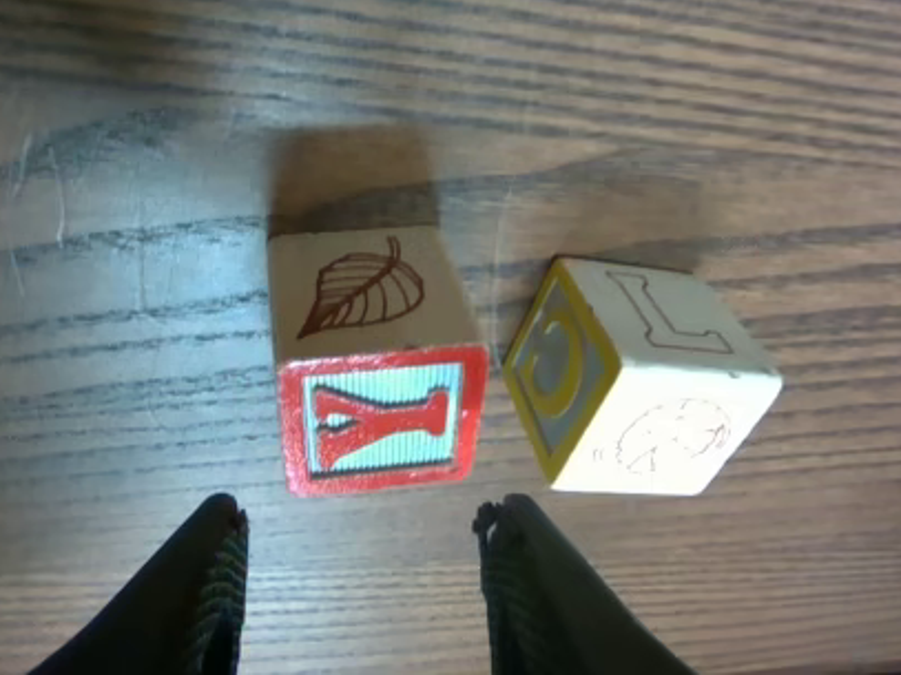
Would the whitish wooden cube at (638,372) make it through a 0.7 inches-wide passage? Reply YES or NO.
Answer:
NO.
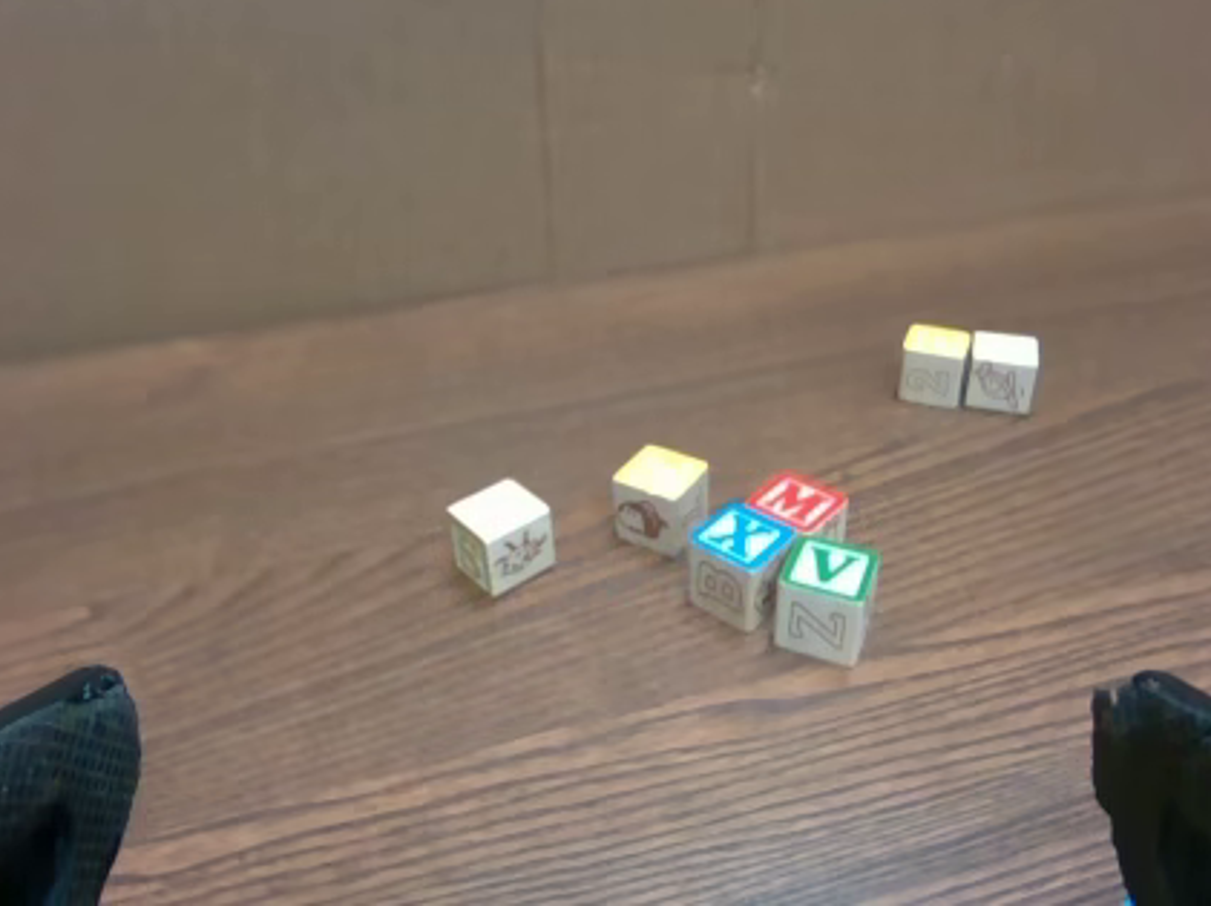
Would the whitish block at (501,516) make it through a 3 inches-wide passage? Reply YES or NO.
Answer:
YES.
